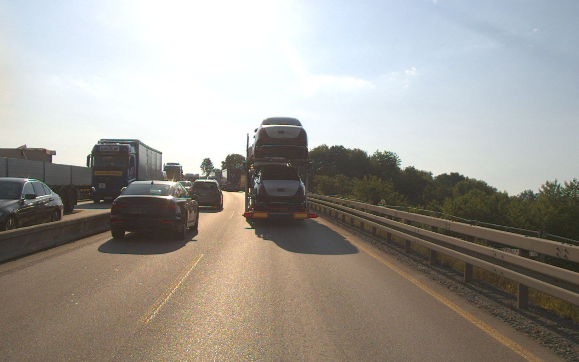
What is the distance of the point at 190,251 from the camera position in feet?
39.8

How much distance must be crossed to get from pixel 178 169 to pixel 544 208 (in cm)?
4683

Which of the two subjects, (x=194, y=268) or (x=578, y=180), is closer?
(x=194, y=268)

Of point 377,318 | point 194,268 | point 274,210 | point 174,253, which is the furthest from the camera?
point 274,210

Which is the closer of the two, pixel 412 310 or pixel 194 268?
pixel 412 310

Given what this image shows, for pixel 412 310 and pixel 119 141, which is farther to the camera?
pixel 119 141

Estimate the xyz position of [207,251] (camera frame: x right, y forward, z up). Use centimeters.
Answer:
(-175, 1227, -145)

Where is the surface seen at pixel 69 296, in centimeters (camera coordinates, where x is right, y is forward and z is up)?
(-282, 732, -141)

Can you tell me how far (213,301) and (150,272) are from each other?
2.29 meters

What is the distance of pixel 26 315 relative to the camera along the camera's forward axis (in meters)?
6.34

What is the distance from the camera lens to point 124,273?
9.29 m

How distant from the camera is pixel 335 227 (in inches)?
775

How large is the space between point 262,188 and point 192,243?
567 cm

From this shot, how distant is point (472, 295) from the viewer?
26.2ft

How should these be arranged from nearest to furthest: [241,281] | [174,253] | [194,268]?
[241,281] → [194,268] → [174,253]

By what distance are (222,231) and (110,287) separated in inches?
365

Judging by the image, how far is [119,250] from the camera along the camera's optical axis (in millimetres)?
12189

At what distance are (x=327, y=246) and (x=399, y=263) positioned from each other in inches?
121

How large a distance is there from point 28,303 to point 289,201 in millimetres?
14563

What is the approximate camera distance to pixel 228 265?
10.5 m

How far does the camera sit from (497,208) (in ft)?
179

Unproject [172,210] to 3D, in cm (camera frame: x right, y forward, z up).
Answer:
(-276, 1347, -66)

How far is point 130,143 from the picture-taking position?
37865 mm
